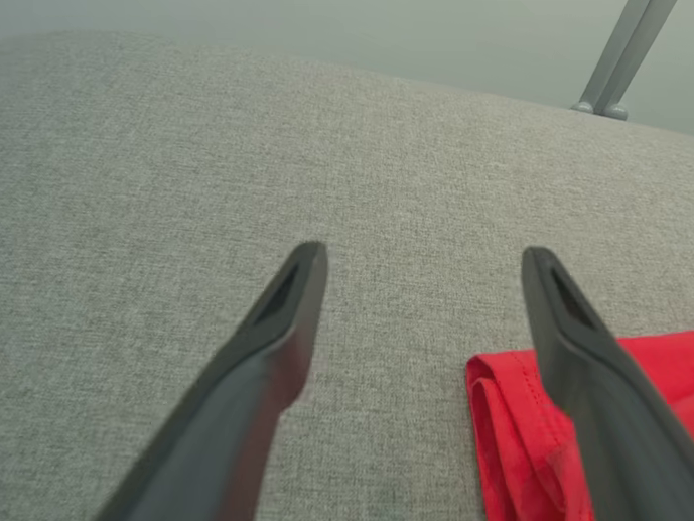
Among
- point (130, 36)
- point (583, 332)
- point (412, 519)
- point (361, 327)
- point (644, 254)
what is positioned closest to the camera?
point (583, 332)

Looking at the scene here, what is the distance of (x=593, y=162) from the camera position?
1.038 ft

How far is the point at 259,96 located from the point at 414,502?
25.0 centimetres

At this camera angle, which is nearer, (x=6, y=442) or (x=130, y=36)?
(x=6, y=442)

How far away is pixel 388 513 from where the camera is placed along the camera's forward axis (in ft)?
0.539

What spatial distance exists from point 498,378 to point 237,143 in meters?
0.187

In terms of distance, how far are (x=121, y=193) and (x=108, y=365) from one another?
9.1 cm

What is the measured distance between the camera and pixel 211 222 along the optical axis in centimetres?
23.7

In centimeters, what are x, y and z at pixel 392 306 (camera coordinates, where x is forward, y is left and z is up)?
(21.5, -2.0, -2.0)

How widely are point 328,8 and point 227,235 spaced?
0.465 meters

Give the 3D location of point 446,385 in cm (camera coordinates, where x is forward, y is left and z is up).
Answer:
(19.4, -3.9, -5.0)

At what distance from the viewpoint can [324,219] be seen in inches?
9.68

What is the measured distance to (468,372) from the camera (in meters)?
0.194

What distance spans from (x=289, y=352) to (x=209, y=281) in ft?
0.454

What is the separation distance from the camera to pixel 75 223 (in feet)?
0.750

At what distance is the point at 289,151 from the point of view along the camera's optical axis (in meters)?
0.279

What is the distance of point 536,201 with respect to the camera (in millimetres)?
278

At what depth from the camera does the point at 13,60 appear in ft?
1.032

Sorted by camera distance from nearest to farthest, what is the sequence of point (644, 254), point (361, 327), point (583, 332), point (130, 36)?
1. point (583, 332)
2. point (361, 327)
3. point (644, 254)
4. point (130, 36)

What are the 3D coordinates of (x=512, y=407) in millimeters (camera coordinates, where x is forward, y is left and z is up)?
(170, -58, -52)

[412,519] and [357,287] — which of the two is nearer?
[412,519]

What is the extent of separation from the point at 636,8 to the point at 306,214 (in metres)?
0.574

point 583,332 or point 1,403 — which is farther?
point 1,403
